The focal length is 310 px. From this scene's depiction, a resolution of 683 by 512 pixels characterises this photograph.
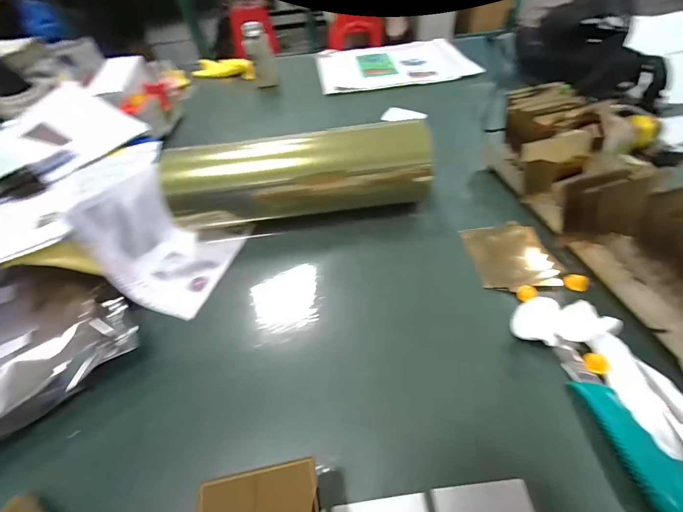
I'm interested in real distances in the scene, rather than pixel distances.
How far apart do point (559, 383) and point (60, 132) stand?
84.4cm

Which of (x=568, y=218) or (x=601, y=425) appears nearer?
(x=601, y=425)

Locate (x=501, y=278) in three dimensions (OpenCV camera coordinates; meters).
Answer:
(0.212, 0.030, 0.404)

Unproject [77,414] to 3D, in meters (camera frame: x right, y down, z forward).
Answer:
(-0.282, 0.170, 0.332)

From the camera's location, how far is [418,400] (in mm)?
438

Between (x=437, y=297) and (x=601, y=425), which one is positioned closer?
(x=601, y=425)

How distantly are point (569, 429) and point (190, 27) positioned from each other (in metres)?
2.80

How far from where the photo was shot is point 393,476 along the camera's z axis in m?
0.41

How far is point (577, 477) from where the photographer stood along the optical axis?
272 mm

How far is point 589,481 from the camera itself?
268mm

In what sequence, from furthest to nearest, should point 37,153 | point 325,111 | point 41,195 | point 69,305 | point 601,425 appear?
point 325,111
point 37,153
point 41,195
point 69,305
point 601,425

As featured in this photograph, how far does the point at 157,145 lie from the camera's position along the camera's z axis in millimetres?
532

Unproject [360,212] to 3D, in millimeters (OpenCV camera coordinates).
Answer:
(31, -70, 498)

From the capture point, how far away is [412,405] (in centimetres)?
43.9

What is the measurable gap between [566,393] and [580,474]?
0.07 meters

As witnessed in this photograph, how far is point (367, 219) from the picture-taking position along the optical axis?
0.49m

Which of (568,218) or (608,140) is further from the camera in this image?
(608,140)

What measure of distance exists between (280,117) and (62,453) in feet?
2.24

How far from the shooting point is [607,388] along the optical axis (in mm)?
300

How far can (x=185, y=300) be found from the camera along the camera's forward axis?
41.0 cm

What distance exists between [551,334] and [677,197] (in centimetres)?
21.5

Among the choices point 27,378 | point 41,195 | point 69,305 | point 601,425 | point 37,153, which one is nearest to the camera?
point 601,425

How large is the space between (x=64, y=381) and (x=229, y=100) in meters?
0.64
